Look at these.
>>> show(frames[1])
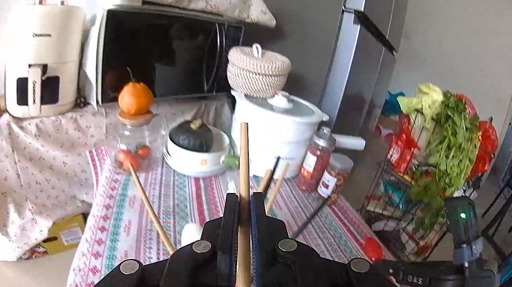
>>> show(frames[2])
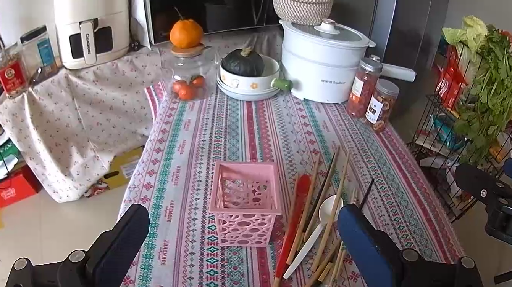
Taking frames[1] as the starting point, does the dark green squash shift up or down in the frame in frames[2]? up
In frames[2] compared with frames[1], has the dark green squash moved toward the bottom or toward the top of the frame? toward the top
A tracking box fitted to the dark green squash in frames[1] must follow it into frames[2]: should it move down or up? up
